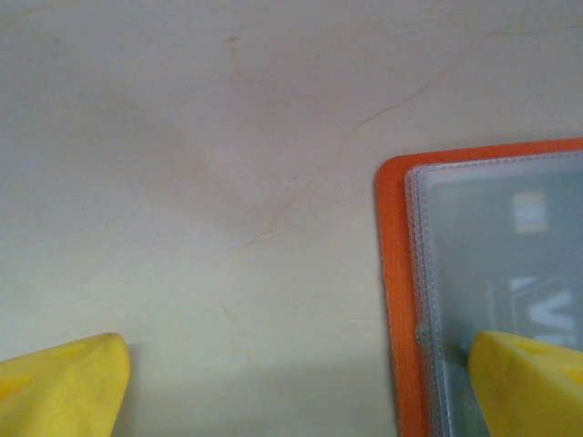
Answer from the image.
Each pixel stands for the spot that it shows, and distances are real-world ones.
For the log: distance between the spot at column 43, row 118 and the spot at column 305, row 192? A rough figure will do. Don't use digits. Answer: eight centimetres
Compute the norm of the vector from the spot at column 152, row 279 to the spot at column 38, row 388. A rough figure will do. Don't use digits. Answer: four centimetres
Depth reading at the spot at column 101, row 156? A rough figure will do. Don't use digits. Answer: ten centimetres
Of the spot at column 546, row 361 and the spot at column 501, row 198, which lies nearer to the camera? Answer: the spot at column 546, row 361
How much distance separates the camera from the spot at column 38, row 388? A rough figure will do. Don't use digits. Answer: six centimetres
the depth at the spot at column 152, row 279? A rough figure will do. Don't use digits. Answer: ten centimetres
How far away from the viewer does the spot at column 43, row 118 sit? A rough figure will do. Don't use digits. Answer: ten centimetres
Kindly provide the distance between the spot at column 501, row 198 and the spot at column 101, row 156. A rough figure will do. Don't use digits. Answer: twelve centimetres
